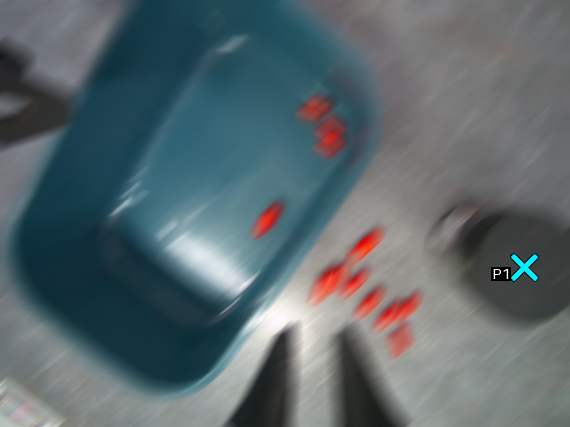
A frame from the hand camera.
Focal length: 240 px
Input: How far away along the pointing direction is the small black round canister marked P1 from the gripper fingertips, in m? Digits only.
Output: 0.056
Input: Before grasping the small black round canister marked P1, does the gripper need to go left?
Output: No.
